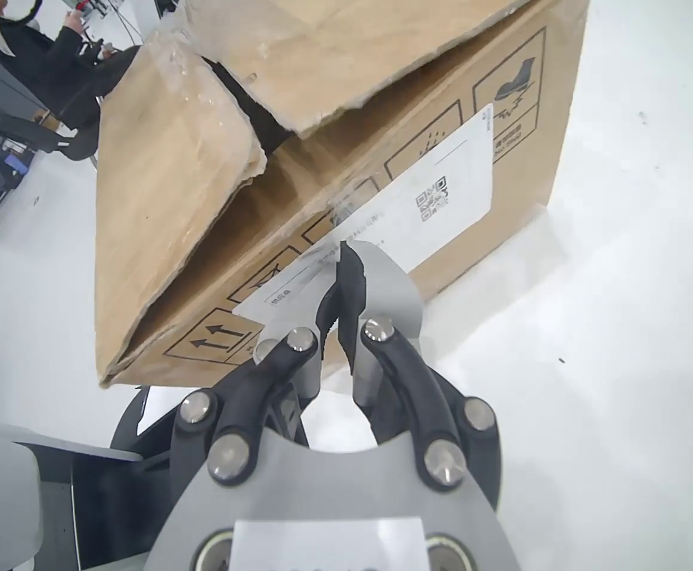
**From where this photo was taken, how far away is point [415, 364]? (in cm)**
Around 7.6cm

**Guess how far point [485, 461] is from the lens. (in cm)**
Around 6.5cm

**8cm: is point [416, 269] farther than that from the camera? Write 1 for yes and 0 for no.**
1

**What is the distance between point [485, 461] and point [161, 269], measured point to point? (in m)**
Around 0.123m

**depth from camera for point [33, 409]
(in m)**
Around 1.511m

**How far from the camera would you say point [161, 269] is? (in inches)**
Around 4.4in

